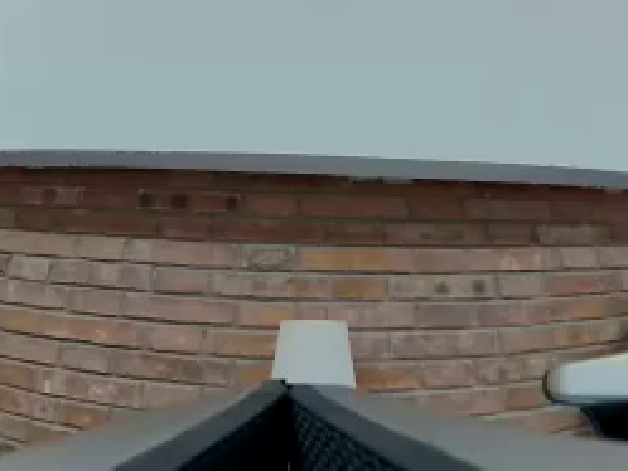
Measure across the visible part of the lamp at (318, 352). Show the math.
Actual size ≈ 12.2 cm
Edges: (275, 349), (350, 355)
Size in the image = √((350 - 275)² + (355 - 349)²) = 75 px
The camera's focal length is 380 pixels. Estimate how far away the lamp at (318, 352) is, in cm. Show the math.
Distance = focal length × actual size / size in the image = 380 × 12.2 / 75 = 61.8 cm
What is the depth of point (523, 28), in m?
0.797
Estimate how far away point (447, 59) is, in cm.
76.7
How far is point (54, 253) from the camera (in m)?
0.790
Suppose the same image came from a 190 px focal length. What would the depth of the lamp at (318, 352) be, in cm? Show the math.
Distance = focal length × actual size / size in the image = 190 × 12.2 / 75 = 30.9 cm
